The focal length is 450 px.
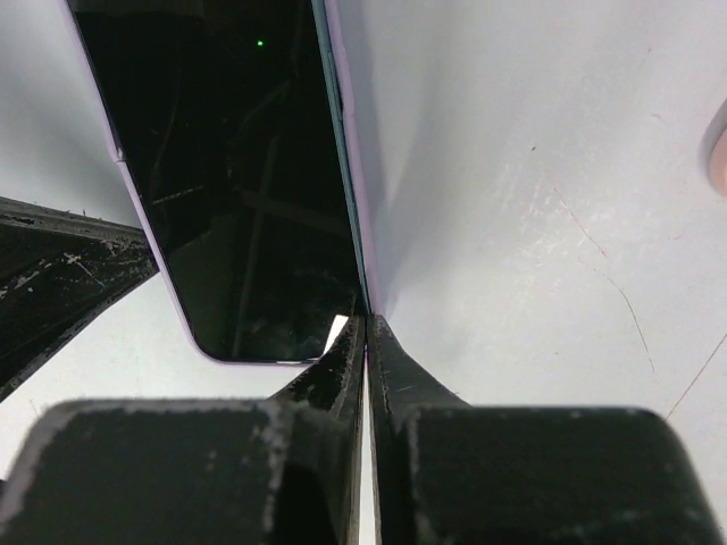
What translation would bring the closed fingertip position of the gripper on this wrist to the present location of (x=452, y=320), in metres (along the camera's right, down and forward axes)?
(0.031, -0.001, 0.008)

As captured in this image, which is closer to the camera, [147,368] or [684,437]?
[684,437]

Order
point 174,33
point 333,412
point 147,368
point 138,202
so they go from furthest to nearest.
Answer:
point 147,368 > point 138,202 > point 174,33 > point 333,412

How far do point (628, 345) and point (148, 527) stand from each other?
0.517 ft

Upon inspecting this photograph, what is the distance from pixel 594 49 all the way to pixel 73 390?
0.249 meters

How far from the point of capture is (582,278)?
0.143 metres

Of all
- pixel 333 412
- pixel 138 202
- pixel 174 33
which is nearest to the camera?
pixel 333 412

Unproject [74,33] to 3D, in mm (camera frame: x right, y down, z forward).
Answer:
(-86, -71, 128)

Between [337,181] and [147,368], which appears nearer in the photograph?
[337,181]

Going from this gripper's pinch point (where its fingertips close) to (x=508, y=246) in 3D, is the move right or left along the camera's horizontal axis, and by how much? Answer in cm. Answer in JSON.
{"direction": "right", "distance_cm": 4.6}

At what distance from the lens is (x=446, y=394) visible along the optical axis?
0.276 ft

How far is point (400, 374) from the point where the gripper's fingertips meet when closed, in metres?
0.057

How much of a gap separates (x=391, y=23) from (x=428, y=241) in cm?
6.6

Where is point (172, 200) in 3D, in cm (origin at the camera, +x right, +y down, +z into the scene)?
(-6.6, -2.5, 14.9)

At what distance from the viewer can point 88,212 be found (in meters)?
0.167

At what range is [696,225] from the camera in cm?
13.0

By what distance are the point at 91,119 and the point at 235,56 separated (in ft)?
0.209

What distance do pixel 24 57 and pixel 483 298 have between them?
0.175 meters

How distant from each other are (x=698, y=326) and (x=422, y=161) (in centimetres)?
10.4

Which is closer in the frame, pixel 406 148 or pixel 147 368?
pixel 406 148

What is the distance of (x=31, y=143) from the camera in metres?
0.160

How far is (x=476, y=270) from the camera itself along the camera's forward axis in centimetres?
14.9

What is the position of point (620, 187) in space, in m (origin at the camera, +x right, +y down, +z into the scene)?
(0.074, -0.026, 0.130)

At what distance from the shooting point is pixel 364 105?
134mm

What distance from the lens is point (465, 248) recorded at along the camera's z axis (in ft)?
0.480

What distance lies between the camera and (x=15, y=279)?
0.124 metres

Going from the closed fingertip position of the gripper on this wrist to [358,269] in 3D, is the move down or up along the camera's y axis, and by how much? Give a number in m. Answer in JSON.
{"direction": "up", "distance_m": 0.019}
